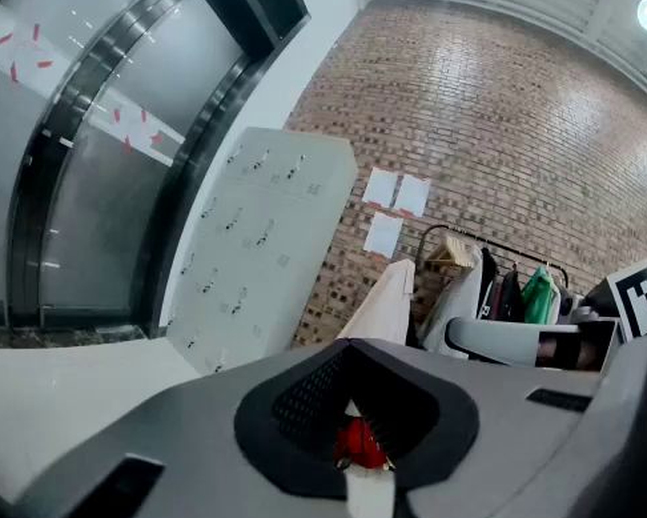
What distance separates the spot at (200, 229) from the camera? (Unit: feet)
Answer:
4.6
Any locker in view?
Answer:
yes
